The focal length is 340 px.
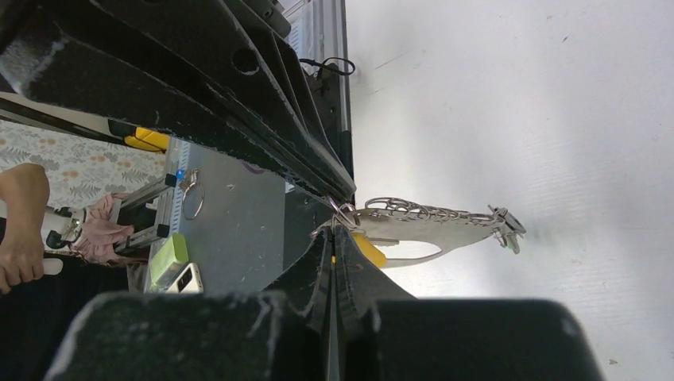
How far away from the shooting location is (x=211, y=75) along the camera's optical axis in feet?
0.346

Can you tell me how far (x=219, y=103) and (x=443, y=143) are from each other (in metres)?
0.333

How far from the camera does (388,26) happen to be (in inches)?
20.21

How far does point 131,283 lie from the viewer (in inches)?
38.69

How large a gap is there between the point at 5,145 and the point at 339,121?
7.790ft

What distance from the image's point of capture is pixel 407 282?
38.4cm

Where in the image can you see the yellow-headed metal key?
(368, 251)

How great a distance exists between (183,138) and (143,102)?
1.8cm

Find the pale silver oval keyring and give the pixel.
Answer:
(433, 217)

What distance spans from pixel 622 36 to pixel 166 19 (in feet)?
1.307

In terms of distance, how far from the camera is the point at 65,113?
2.173 m

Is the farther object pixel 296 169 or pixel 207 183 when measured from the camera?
pixel 207 183

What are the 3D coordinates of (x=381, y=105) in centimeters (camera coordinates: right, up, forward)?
(6.1, 12.4, 48.0)

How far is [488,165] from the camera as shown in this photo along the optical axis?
1.191ft

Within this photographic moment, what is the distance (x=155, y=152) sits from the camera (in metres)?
2.438

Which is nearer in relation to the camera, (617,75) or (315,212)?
(617,75)

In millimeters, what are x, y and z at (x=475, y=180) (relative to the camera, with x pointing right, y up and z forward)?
(148, 14, 366)

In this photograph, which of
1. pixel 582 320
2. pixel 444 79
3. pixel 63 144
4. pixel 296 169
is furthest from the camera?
pixel 63 144

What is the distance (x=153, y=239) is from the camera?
0.777 meters
